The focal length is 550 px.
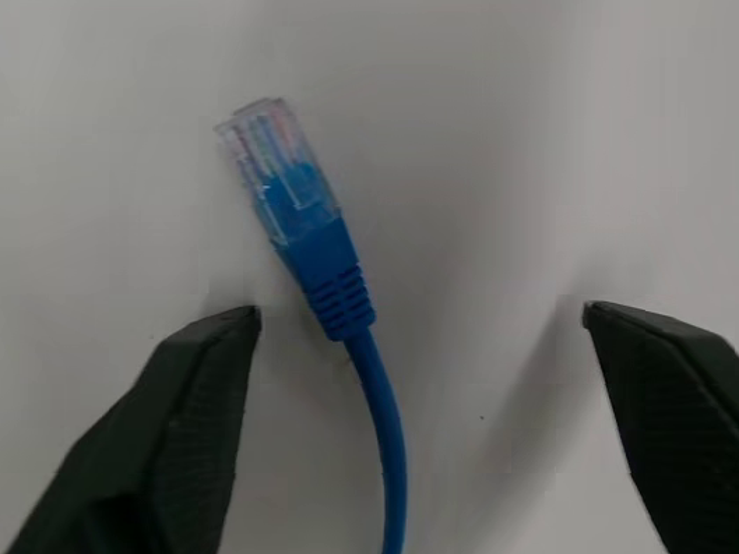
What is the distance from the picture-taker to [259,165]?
0.095 meters

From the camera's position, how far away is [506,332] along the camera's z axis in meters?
0.118

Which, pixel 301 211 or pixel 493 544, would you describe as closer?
pixel 301 211

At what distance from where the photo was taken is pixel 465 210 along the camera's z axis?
0.108 m

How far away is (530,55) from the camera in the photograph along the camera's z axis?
0.101m

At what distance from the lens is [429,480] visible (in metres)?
0.126

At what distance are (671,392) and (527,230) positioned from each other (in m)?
0.046

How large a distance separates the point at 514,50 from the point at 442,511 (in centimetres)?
10.2

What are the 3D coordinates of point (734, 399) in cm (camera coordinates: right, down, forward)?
(4.4, 1.5, 6.6)

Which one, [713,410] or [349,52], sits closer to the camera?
[713,410]

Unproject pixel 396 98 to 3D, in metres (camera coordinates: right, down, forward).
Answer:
(0.005, -0.032, 0.099)

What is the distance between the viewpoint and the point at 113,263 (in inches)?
3.88

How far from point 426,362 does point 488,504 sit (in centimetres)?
4.3

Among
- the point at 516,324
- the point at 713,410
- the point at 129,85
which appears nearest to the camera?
the point at 713,410

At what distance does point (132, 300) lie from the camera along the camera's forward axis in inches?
4.00

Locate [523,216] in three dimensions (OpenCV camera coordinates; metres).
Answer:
(0.031, -0.012, 0.111)

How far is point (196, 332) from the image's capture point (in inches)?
3.21

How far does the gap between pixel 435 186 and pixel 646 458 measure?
0.058m

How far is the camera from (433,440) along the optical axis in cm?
12.3

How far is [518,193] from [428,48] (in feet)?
0.109

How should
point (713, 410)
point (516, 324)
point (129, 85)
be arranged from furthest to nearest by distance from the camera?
point (516, 324)
point (129, 85)
point (713, 410)

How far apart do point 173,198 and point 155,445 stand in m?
0.049
